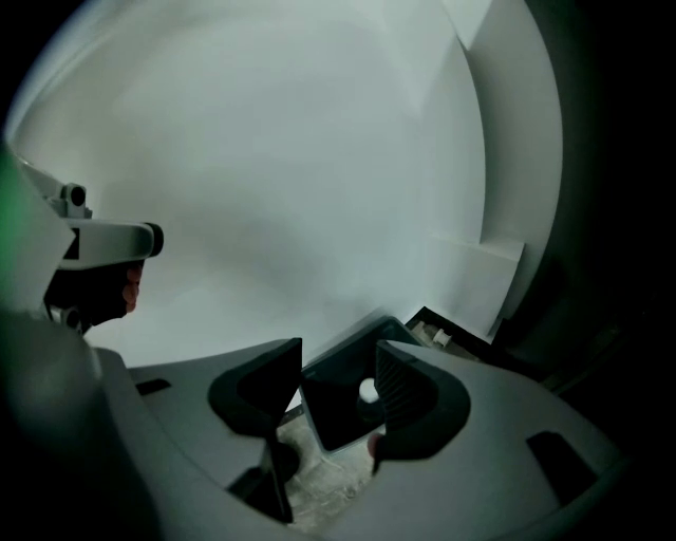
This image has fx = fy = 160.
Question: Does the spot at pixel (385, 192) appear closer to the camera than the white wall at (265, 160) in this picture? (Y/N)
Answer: N

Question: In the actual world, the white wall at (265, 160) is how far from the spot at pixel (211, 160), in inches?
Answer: 3

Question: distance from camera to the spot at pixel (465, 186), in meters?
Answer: 0.28

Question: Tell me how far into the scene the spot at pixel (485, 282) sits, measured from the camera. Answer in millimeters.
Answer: 323

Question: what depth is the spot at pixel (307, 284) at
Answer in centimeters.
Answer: 29

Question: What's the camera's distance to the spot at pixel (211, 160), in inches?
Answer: 6

